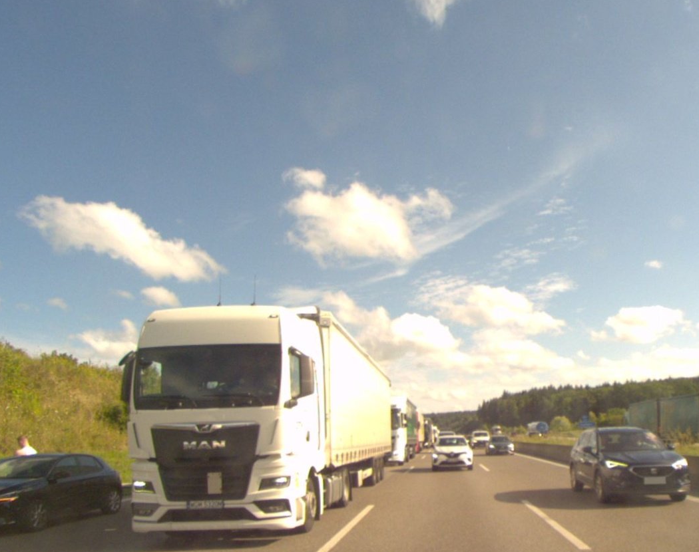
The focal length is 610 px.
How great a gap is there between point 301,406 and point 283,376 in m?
0.53

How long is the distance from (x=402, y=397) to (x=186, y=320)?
25096mm

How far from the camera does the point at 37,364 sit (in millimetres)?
35277

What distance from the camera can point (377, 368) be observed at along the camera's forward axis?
64.6ft

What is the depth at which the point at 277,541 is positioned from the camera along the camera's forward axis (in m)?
9.64

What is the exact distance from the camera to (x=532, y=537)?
854 centimetres

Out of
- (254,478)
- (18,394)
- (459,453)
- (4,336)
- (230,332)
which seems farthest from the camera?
(4,336)

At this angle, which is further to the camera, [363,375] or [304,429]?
[363,375]

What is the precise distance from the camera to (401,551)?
816 cm

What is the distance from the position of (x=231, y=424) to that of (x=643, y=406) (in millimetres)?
52174

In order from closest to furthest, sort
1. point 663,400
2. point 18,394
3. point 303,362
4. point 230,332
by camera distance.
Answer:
point 230,332 < point 303,362 < point 18,394 < point 663,400

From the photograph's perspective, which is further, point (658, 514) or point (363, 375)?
point (363, 375)

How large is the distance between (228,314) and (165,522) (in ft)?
10.5

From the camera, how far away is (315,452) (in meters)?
10.4

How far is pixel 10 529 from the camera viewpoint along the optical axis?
424 inches

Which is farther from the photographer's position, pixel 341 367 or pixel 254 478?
pixel 341 367

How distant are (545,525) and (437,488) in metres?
8.43

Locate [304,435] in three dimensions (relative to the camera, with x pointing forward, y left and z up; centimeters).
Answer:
(969, 70, -252)

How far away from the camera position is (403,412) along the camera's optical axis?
105 feet

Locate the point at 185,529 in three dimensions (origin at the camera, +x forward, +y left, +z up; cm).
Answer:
(853, 234, -357)

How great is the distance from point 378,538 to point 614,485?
5.64 meters

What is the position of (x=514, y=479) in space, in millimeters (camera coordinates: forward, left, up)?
(19354, -5665, -6773)

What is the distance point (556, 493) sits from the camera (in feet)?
47.6
